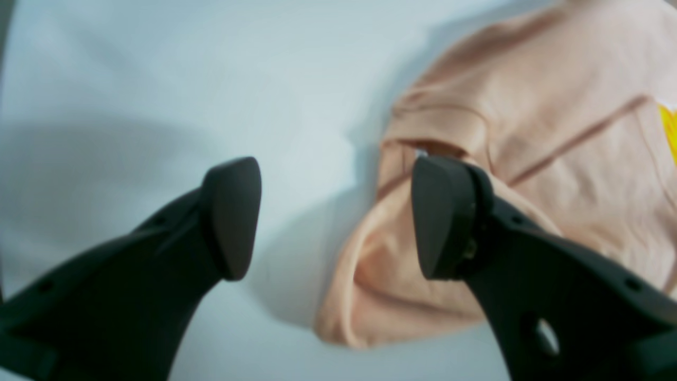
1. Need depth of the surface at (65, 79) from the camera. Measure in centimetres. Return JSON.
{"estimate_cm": 18.0}
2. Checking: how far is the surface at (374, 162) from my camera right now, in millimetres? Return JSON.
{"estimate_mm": 191}
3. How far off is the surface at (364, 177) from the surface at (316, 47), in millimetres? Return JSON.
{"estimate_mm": 88}
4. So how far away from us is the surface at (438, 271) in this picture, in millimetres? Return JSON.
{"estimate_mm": 86}
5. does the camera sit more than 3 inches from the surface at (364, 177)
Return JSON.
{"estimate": true}
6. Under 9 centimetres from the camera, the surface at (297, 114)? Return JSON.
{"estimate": false}
